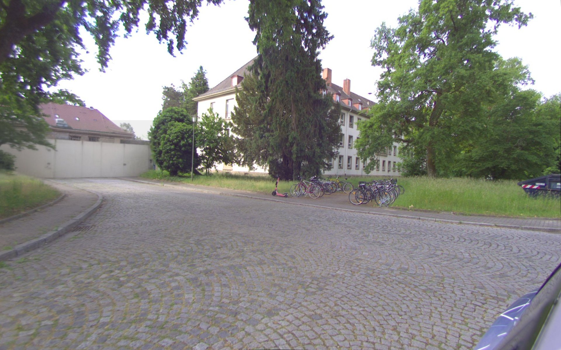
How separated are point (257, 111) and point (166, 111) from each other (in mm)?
9903

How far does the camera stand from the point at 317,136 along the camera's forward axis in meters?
23.0

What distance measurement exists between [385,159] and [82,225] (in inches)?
2394

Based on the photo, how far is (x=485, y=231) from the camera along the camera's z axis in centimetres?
768

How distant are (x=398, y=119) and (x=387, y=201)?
64.8 feet

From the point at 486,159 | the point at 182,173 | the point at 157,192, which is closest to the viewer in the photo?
the point at 157,192

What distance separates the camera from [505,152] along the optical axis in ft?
123

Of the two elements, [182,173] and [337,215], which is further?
[182,173]

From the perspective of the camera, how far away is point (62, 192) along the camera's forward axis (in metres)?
13.7

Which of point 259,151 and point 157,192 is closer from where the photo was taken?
point 157,192

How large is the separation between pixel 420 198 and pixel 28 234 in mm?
13239

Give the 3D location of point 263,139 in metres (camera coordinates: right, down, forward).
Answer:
(-0.94, -2.29, 21.42)

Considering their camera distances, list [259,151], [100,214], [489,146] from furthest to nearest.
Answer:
[489,146]
[259,151]
[100,214]

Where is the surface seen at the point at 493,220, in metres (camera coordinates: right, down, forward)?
(7.51, 1.62, 10.06)

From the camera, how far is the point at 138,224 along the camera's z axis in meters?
7.47

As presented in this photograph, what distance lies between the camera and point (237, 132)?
78.8ft

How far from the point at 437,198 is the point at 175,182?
20.0 meters

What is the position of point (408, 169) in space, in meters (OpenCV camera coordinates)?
(18.69, -0.32, 40.98)

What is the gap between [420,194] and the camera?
13051 millimetres

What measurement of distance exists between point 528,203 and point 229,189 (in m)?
15.6

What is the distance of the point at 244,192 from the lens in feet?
59.9

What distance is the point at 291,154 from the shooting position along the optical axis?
21228mm

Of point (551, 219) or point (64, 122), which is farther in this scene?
point (64, 122)
